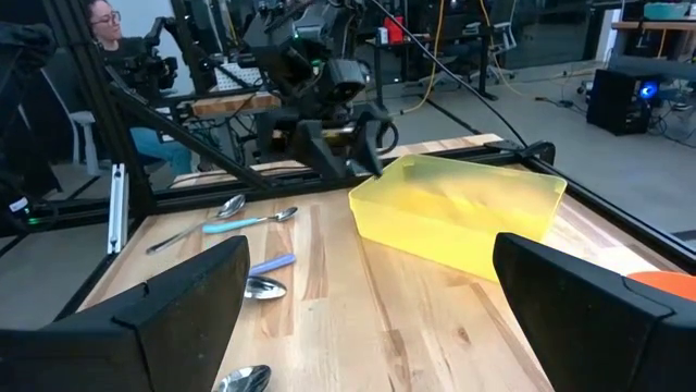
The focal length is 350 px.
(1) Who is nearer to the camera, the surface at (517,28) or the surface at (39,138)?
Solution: the surface at (39,138)
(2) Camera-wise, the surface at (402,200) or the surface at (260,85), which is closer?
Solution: the surface at (402,200)
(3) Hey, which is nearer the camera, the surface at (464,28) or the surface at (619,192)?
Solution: the surface at (619,192)
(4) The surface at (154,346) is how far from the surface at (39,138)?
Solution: 14.9 feet
